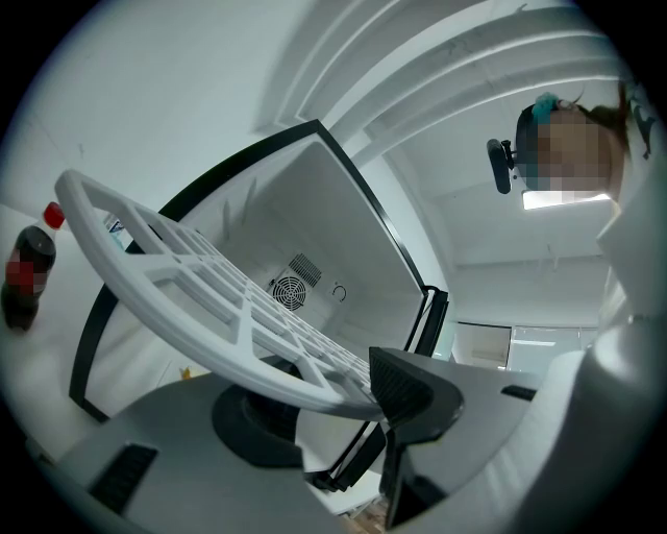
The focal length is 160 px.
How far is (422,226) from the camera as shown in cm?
163.9

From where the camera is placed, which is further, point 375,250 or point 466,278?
point 466,278

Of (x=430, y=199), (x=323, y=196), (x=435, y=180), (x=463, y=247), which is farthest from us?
(x=463, y=247)

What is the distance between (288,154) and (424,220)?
79.27 inches

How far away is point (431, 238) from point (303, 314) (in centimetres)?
204.4

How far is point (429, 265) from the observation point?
1.613 m

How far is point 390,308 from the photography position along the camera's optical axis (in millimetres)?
361

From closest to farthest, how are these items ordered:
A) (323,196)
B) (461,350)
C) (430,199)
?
(323,196)
(430,199)
(461,350)

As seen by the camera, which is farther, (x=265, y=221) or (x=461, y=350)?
(x=461, y=350)

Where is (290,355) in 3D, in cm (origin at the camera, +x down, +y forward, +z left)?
(4.3, 7.1, 2.2)

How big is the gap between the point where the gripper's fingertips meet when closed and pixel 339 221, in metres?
0.228

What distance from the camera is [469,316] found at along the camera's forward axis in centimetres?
191.1

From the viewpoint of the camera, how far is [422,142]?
1.255 meters

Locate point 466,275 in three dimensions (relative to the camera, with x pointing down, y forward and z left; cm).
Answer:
(10.9, 225.3, -227.1)

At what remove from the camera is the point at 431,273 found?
1631 millimetres

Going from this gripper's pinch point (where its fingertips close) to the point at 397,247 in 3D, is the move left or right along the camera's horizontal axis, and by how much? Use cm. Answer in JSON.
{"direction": "right", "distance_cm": 10.4}

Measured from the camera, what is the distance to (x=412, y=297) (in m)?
0.337

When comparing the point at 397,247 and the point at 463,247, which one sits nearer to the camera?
the point at 397,247

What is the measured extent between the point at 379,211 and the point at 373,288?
0.228m

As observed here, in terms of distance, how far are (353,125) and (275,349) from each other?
1.098 meters

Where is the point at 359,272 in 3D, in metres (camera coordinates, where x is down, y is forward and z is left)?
(0.008, 0.396, -0.061)

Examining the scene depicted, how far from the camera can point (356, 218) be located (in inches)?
10.14

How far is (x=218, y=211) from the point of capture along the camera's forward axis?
5.28 inches

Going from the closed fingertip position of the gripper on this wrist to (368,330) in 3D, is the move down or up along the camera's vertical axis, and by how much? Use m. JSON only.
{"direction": "down", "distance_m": 0.092}

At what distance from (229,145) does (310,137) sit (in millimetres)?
660

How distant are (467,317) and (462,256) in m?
0.984

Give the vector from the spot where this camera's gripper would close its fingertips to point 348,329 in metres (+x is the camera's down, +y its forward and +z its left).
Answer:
(0.105, 0.290, -0.028)
